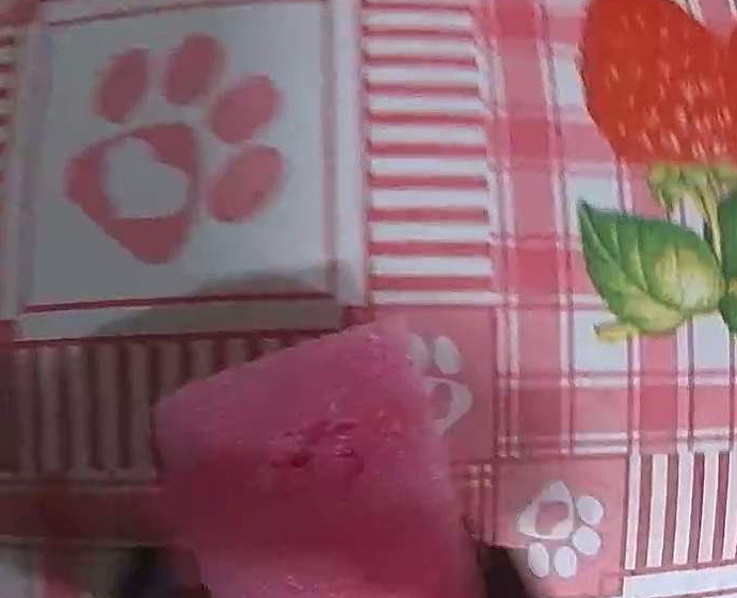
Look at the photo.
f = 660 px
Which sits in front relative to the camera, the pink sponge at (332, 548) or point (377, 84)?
The pink sponge at (332, 548) is nearer.
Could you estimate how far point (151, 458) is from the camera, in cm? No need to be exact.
Around 12 cm.
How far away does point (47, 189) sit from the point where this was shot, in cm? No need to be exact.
Roughly 12 cm from the viewpoint.
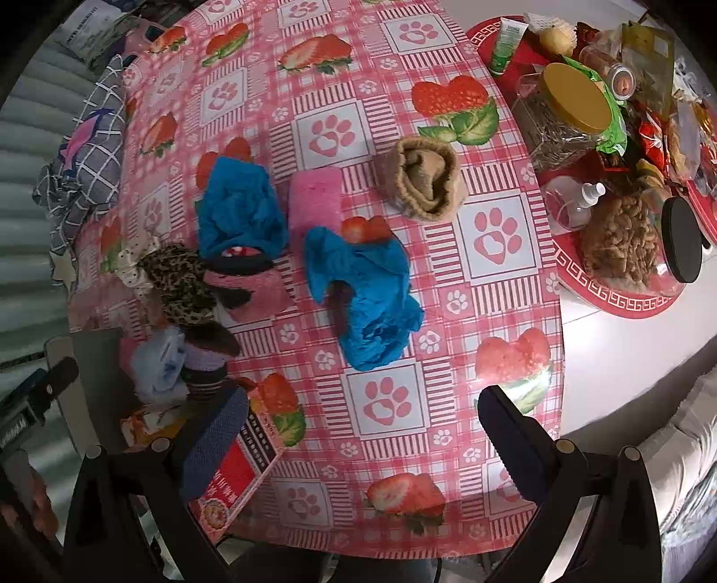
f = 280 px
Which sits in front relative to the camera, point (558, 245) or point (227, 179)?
Point (227, 179) is nearer.
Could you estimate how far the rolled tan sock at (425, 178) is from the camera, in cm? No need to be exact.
Around 15 cm.
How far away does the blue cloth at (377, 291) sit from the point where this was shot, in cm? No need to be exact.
Roughly 18 cm from the viewpoint.
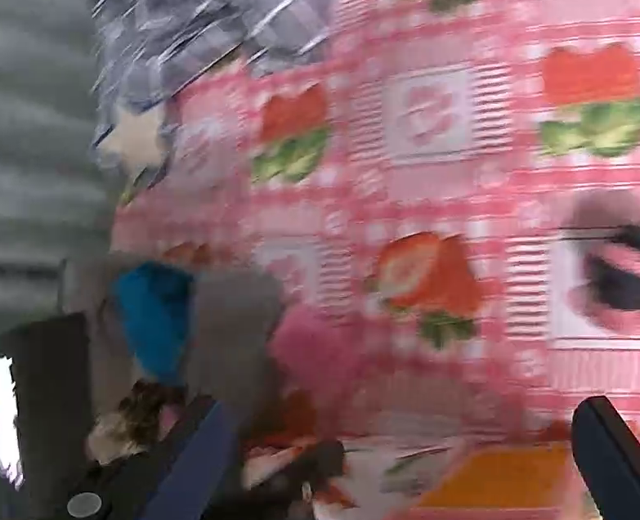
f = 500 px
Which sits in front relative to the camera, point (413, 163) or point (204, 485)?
Point (204, 485) is nearer.
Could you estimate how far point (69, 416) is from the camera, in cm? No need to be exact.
Around 14 cm.
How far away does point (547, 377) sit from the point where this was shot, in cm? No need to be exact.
Roughly 29 cm from the viewpoint.
